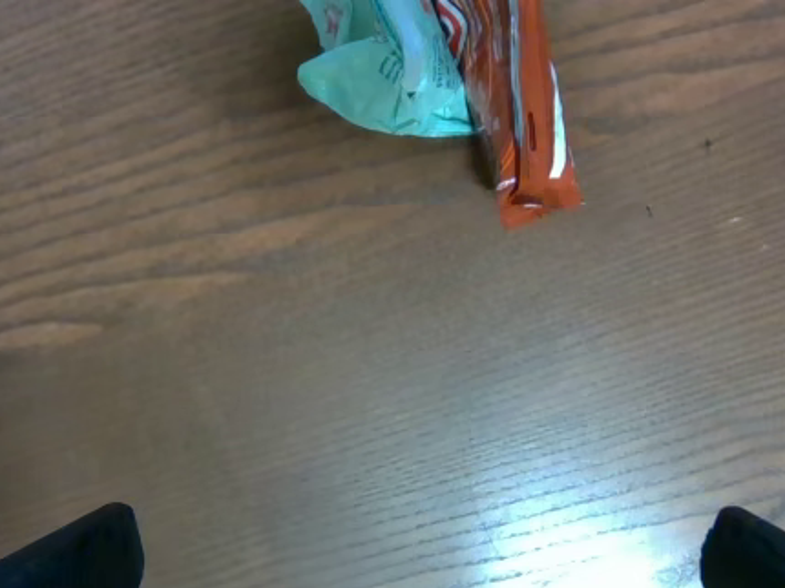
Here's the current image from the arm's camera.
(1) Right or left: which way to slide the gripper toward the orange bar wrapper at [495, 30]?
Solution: Going by the photo, right.
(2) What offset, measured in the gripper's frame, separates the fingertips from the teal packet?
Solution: Should be 1 centimetre to the left, 6 centimetres up and 17 centimetres forward.
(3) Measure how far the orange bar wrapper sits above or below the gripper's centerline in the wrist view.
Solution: Jog 8 centimetres up.
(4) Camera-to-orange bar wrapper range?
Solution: Close to 23 centimetres.
